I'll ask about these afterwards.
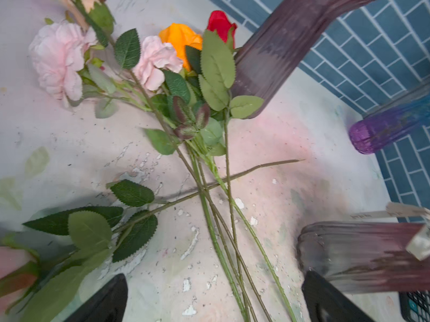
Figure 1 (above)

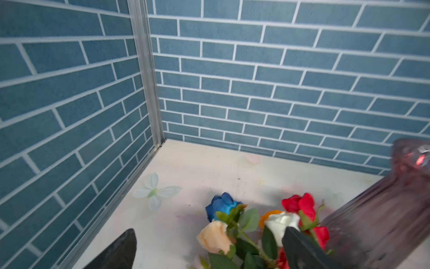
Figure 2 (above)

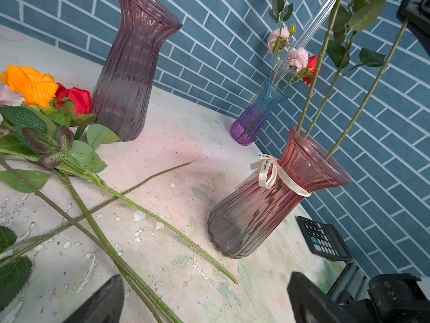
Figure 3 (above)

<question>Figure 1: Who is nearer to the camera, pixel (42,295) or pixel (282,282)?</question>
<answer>pixel (42,295)</answer>
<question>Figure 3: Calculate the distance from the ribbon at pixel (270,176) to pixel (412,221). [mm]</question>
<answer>618</answer>
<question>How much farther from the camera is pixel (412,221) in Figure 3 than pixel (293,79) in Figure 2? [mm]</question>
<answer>157</answer>
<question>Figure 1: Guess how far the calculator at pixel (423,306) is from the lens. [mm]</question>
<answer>410</answer>
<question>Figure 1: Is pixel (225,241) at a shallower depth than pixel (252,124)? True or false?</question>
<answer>true</answer>
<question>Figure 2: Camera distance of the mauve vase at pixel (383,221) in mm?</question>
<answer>207</answer>
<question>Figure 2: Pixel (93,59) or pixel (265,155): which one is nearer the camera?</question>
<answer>pixel (93,59)</answer>
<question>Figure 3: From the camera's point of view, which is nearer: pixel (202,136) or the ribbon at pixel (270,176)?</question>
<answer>ribbon at pixel (270,176)</answer>
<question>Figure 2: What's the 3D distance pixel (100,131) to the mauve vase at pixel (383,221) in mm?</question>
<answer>539</answer>
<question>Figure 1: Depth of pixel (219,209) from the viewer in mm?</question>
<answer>259</answer>
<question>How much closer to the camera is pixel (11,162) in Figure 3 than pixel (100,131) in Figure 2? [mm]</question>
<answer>139</answer>
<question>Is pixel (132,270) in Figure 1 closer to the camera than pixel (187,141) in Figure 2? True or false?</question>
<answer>true</answer>
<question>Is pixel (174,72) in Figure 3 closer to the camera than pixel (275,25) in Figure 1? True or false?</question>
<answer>false</answer>
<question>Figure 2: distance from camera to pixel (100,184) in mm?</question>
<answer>380</answer>
